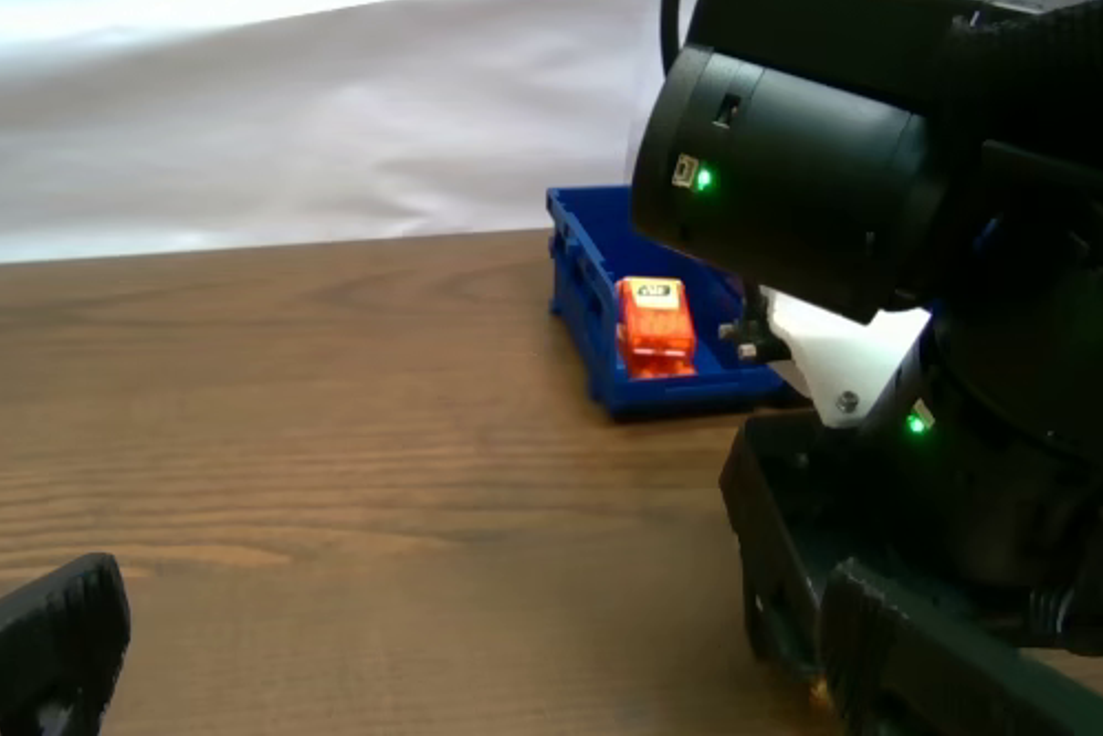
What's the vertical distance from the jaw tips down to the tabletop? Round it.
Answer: 17 cm
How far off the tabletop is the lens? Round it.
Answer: 25 cm
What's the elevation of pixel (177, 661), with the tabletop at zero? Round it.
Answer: 0 cm
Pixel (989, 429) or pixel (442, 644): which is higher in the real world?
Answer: Pixel (989, 429)
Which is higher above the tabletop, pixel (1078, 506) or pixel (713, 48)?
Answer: Pixel (713, 48)
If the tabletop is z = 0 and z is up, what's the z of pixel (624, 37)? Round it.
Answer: 16 cm
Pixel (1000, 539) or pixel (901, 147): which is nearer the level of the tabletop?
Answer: Pixel (1000, 539)
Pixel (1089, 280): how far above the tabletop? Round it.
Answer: 19 cm
